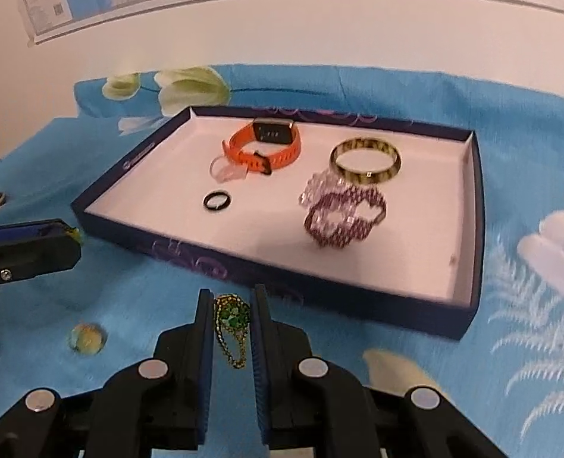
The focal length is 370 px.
Q1. From this vantage point, how far off is the spot at pixel (429, 339)? Use a full sentence.
A1. The spot at pixel (429, 339) lies at roughly 183 mm from the camera.

Q2. The spot at pixel (306, 106) — depth? Use a full sentence.
A2. From the viewpoint of this photo, the spot at pixel (306, 106) is 401 mm away.

Q3. Any idea how far the spot at pixel (240, 81) is from the spot at pixel (19, 332)? Use a full sentence.
A3. Taking depth into account, the spot at pixel (240, 81) and the spot at pixel (19, 332) are 366 mm apart.

Q4. Out of the spot at pixel (19, 332) and the spot at pixel (526, 135), which is closer in? Use a full sentence.
A4. In the comparison between the spot at pixel (19, 332) and the spot at pixel (526, 135), the closer to the camera is the spot at pixel (19, 332).

Q5. distance from camera to the spot at pixel (355, 306)? Use a full sentence.
A5. The depth of the spot at pixel (355, 306) is 191 mm.

